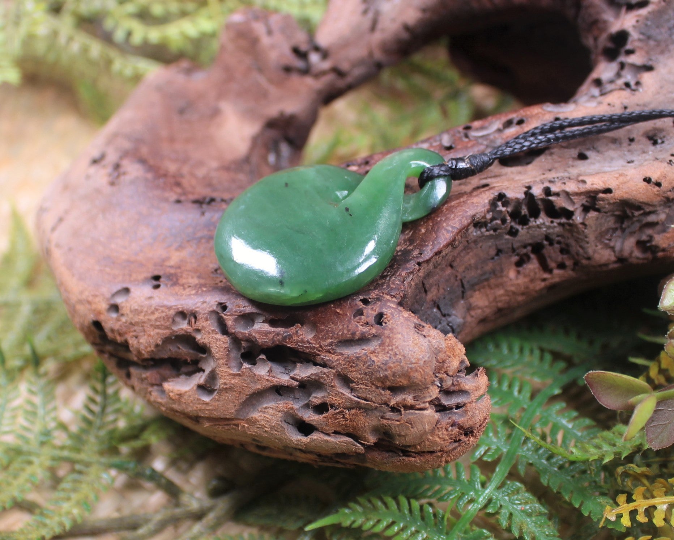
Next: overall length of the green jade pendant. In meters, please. 0.04
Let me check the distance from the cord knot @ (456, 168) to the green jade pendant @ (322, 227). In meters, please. 0.03
